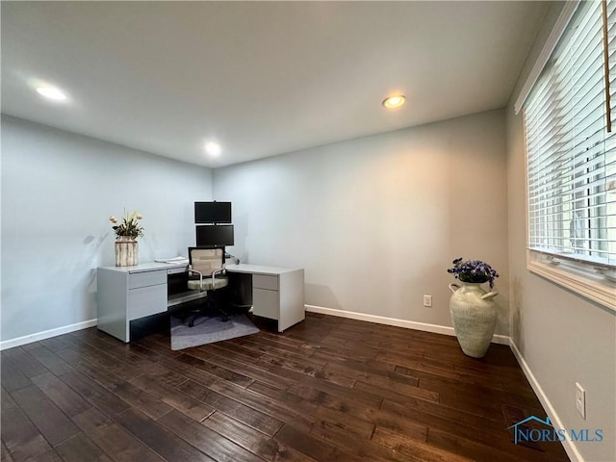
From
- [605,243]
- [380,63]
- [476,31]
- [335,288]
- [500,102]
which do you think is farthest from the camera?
[335,288]

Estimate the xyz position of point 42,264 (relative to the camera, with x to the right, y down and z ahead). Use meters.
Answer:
(-2.96, 0.37, 2.67)

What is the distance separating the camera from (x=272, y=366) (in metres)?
2.08

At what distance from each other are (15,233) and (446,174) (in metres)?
4.60

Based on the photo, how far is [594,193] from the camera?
111 centimetres

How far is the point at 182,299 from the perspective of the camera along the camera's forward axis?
4031 mm

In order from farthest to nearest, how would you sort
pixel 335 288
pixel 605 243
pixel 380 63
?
pixel 335 288 > pixel 380 63 > pixel 605 243

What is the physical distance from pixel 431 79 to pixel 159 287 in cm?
350

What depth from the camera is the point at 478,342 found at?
2066 mm

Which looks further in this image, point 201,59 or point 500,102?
point 500,102

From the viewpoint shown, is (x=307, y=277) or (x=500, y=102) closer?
(x=500, y=102)

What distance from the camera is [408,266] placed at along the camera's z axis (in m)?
2.81

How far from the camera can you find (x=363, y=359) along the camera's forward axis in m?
2.17

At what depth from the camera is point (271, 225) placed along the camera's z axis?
383cm

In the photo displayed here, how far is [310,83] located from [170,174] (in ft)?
9.76

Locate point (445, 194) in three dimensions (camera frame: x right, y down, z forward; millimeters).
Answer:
(1502, -395, 2621)

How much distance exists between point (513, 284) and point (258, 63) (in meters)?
2.88

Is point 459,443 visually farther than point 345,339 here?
No

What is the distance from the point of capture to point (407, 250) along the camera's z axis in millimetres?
2822

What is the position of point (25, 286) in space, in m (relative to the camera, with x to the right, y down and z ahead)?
(-3.01, 0.59, 2.55)

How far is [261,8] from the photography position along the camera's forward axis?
1319 mm

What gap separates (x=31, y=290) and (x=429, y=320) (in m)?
4.38

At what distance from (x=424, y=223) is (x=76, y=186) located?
13.7 ft
